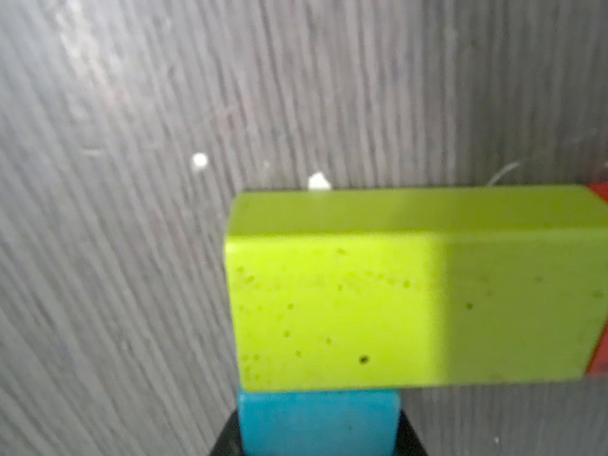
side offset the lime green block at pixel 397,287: right by 1.0 centimetres
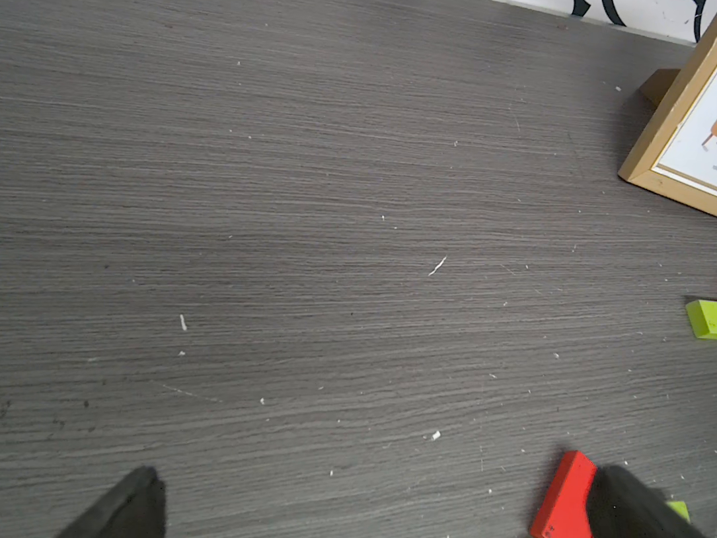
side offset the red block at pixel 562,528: right by 12.0 centimetres
